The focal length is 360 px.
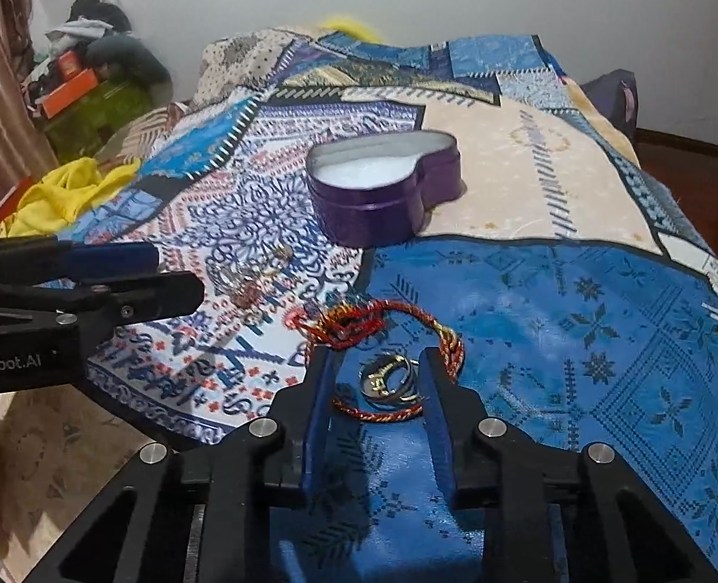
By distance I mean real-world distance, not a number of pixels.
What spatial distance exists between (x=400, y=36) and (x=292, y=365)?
4.852ft

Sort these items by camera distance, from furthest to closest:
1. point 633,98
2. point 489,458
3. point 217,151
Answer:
point 633,98, point 217,151, point 489,458

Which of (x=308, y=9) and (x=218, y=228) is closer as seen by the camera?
(x=218, y=228)

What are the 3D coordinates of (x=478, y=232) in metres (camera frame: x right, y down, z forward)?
(0.064, -0.031, 0.187)

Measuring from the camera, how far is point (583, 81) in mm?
1139

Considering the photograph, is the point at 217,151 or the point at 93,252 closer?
the point at 93,252

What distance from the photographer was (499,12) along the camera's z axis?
101.7cm

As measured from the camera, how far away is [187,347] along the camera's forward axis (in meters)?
0.165

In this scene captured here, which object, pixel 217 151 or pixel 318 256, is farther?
pixel 217 151

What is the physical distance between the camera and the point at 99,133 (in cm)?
119.6

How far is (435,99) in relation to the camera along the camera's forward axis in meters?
0.316

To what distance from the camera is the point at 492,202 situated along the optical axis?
209 mm

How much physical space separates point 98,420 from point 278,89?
363 millimetres

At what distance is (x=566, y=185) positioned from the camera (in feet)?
0.672

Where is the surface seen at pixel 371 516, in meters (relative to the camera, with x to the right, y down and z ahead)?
(0.003, 0.073, 0.102)

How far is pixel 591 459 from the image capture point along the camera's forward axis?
6.2cm

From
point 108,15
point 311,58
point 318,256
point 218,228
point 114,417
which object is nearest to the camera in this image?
point 114,417

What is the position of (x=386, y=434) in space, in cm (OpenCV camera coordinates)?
(0.9, 5.1, 12.2)

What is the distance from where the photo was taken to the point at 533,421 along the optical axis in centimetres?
11.0

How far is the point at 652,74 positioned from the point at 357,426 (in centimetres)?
183.8

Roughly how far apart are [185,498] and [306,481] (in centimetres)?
2.8

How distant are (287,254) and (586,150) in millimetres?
249

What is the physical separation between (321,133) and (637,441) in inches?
12.26
